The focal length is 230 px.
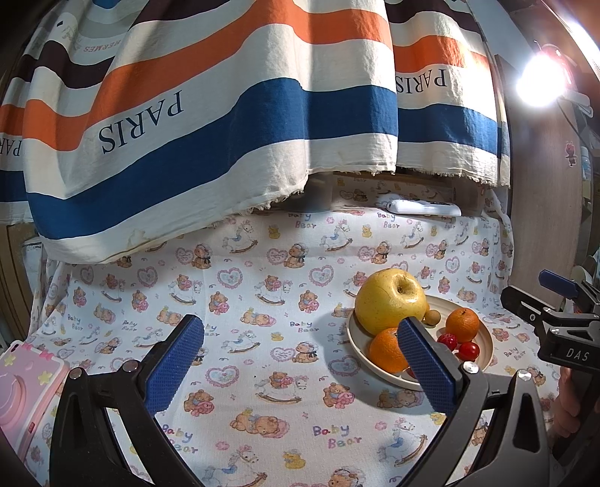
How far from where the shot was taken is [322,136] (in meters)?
0.254

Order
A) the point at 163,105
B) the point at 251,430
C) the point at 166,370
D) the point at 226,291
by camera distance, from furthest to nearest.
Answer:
the point at 226,291 > the point at 163,105 > the point at 251,430 > the point at 166,370

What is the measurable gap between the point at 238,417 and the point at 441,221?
40.3 cm

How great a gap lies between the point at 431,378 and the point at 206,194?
239 mm

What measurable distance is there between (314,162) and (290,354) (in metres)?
0.228

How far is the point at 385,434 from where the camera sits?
13.5 cm

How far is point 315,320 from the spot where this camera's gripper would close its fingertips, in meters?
0.197

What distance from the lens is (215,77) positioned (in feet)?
0.624

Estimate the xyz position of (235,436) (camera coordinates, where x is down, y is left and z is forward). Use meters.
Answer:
(0.153, 0.052, 0.137)

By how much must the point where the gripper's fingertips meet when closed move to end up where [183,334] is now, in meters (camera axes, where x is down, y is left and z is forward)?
(-0.001, 0.046, -0.050)

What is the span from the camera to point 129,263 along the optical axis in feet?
0.919

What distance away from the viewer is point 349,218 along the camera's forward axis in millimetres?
318

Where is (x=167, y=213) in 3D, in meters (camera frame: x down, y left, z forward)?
(-0.040, 0.145, 0.222)

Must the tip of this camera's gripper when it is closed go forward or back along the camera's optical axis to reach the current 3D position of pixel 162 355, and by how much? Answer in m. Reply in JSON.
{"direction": "back", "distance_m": 0.065}

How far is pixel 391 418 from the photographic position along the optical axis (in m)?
0.151

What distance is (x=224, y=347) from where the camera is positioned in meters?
0.253

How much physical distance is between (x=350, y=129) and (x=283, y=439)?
322 millimetres

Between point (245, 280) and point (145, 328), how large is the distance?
0.171 metres

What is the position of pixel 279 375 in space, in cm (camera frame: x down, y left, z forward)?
(13.0, 2.0, 21.4)

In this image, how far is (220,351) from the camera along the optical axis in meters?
0.244

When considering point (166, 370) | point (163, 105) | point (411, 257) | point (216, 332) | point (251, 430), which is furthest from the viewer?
point (411, 257)

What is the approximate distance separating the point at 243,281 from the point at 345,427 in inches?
9.20

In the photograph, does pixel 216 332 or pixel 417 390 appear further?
pixel 216 332

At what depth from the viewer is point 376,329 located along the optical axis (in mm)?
242

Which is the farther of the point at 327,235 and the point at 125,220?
the point at 327,235

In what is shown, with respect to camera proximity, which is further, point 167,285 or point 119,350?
point 167,285

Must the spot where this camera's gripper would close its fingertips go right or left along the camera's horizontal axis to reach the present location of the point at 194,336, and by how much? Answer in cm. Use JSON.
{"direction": "left", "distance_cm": 4.6}
